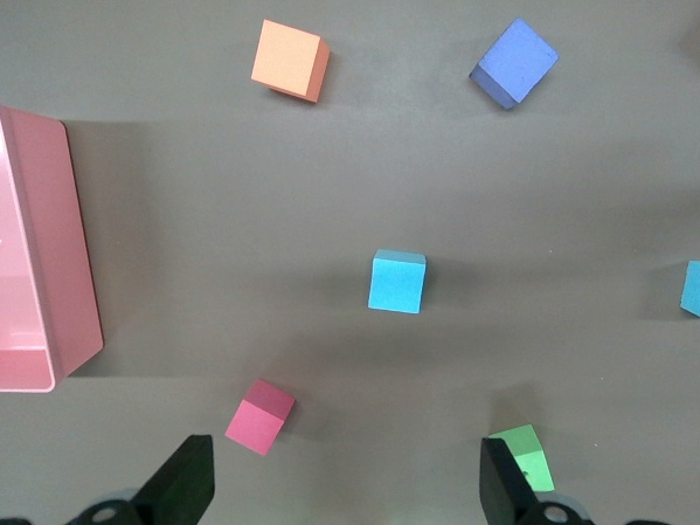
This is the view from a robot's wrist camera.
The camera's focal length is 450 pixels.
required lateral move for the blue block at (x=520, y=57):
Right
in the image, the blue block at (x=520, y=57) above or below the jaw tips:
Above
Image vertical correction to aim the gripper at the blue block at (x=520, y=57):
Up
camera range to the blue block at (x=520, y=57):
17.7 inches
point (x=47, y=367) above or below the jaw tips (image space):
Above
